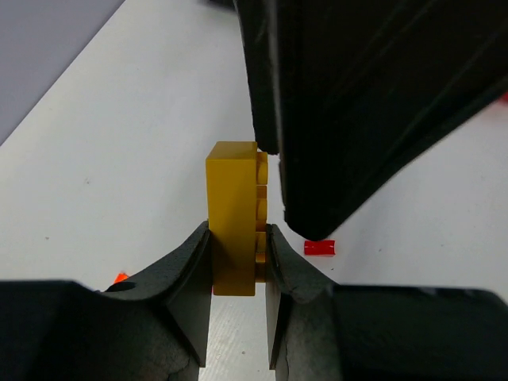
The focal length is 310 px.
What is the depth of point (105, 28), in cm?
47.7
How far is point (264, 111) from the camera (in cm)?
16.0
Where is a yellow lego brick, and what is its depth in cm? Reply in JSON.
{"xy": [232, 162], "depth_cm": 11.7}
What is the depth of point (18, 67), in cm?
39.0
